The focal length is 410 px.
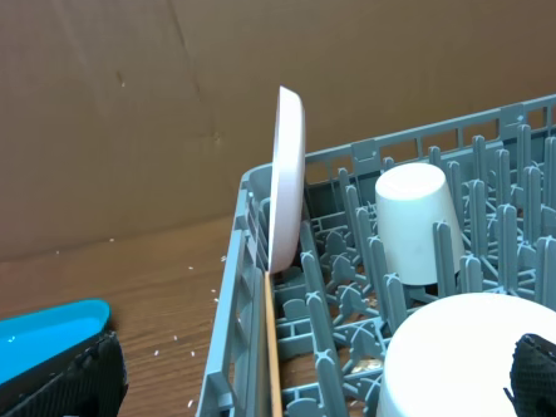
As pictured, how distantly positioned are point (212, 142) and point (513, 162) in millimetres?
414

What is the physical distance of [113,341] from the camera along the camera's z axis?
0.096 metres

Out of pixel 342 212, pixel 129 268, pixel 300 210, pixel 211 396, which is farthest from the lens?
pixel 129 268

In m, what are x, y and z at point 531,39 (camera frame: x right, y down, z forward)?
(0.342, -0.228, 0.514)

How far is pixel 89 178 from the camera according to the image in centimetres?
65.1

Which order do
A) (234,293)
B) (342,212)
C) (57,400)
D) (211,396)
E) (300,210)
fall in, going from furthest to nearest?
(342,212)
(300,210)
(234,293)
(211,396)
(57,400)

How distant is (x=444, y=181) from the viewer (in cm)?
31.0

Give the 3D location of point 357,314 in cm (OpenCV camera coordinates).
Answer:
(7.0, 9.3, 35.4)

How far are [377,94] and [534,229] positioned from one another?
0.920ft

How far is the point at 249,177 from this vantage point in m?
0.483

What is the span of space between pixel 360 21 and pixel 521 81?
0.793ft

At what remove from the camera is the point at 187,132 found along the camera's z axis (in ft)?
1.985

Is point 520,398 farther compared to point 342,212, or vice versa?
point 342,212

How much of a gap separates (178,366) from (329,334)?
0.172 meters

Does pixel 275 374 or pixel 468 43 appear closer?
pixel 275 374

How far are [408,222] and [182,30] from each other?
0.407m

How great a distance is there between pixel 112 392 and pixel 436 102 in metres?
0.567

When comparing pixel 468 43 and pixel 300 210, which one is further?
pixel 468 43

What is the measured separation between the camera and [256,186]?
501mm

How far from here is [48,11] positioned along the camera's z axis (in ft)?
1.797

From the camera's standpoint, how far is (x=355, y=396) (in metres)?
0.277

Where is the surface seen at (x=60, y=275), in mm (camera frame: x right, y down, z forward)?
(-314, 98, 624)

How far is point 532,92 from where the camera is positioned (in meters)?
0.541
